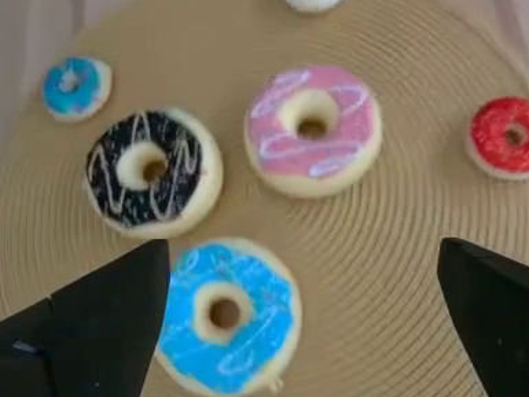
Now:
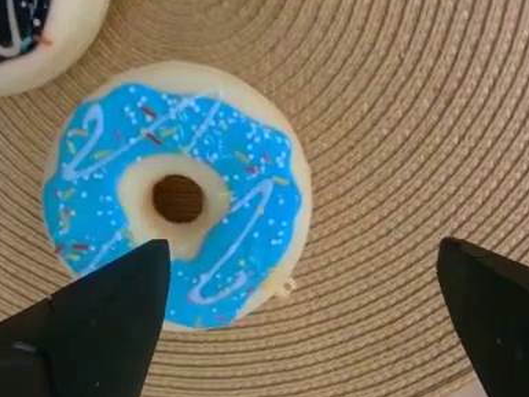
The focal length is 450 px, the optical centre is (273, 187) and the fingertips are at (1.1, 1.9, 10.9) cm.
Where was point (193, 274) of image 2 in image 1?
[222, 353]
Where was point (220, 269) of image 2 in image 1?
[238, 354]
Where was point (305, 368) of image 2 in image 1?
out of view
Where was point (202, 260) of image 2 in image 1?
[230, 348]
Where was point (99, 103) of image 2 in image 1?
[198, 250]
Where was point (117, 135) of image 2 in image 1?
[203, 267]
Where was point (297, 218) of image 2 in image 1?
[289, 332]
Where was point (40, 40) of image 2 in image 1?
[178, 215]
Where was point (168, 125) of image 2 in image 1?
[230, 267]
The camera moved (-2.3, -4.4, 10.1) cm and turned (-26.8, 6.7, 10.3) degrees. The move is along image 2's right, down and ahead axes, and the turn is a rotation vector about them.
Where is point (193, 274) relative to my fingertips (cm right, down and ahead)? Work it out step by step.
Same point in image 1: (222, 353)
Lens distortion: small
With the camera's turn undone = (222, 353) rotated by (26.8, -6.7, -10.3) degrees = (183, 148)
Shift in y = 148 - 274 = -126 px
Pixels from centre = 148 - 187 = -39 px
Depth = (focal length × move down - pixels from centre × move ahead) / shift = (450 × (-4.4) - (-39) × 10.1) / (-126) = (-1980 - (-393.9)) / (-126) = -1586.1 / (-126) = 12.6 cm
Right of the camera = (x - centre x) × depth / focal length = (193 - 273) × 12.6 / 450 = -2.2 cm
Down from the camera = (y - centre y) × depth / focal length = (274 - 187) × 12.6 / 450 = 2.4 cm
From the fingertips = (right, down, depth) - fingertips = (-2.2, 2.4, 12.6) - (1.1, 1.9, 10.9) = (-3.3, 0.5, 1.7) cm
Would the fingertips close on that exact spot? maybe
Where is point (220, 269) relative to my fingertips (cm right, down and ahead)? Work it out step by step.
Same point in image 1: (238, 354)
Lens distortion: small
With the camera's turn undone = (238, 354) rotated by (26.8, -6.7, -10.3) degrees = (198, 146)
Shift in y = 146 - 269 = -123 px
Pixels from centre = 146 - 187 = -41 px
Depth = (focal length × move down - pixels from centre × move ahead) / shift = (450 × (-4.4) - (-41) × 10.1) / (-123) = (-1980 - (-414.1)) / (-123) = -1565.9 / (-123) = 12.7 cm
Right of the camera = (x - centre x) × depth / focal length = (220 - 273) × 12.7 / 450 = -1.5 cm
Down from the camera = (y - centre y) × depth / focal length = (269 - 187) × 12.7 / 450 = 2.3 cm
From the fingertips = (right, down, depth) - fingertips = (-1.5, 2.3, 12.7) - (1.1, 1.9, 10.9) = (-2.6, 0.4, 1.8) cm
Would the fingertips close on that exact spot? no
